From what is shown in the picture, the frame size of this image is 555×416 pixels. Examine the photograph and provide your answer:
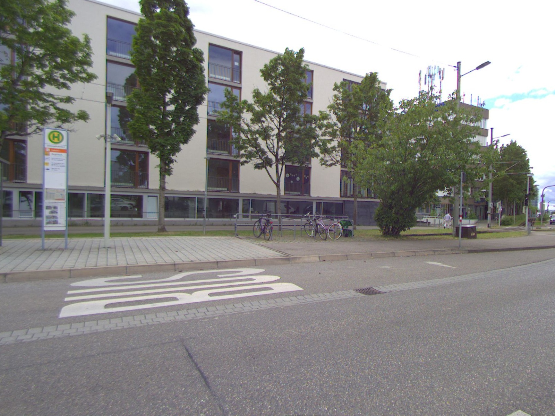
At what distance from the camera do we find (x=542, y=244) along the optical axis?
1552cm

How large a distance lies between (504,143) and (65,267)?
203ft

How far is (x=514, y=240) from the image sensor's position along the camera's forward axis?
1636cm

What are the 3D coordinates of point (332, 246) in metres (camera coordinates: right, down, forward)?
(1.86, 1.23, 11.32)

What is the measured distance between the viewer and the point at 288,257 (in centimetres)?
941

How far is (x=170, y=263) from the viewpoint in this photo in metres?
7.99

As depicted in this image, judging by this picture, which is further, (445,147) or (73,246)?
(445,147)

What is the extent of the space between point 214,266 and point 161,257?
124cm

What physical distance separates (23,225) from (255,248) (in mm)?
14999

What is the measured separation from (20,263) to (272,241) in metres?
6.96

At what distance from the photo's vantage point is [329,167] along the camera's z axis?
1204 inches

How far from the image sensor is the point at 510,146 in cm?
5177

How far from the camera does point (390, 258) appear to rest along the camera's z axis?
1029 centimetres

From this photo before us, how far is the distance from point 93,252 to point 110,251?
1.26 ft

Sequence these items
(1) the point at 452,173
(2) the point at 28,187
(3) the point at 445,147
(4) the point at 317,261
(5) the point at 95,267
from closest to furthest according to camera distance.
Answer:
(5) the point at 95,267 → (4) the point at 317,261 → (1) the point at 452,173 → (3) the point at 445,147 → (2) the point at 28,187

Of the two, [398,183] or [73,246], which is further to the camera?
[398,183]

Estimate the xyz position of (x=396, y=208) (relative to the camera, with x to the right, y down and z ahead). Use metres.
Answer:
(5.65, 0.02, 15.79)

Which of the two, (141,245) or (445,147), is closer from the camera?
(141,245)

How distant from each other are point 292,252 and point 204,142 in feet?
58.2

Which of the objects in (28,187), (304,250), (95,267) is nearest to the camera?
(95,267)

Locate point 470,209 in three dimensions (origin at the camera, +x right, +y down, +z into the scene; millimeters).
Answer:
(31479, 187, 53551)

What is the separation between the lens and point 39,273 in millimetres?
6915

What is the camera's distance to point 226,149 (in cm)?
2924
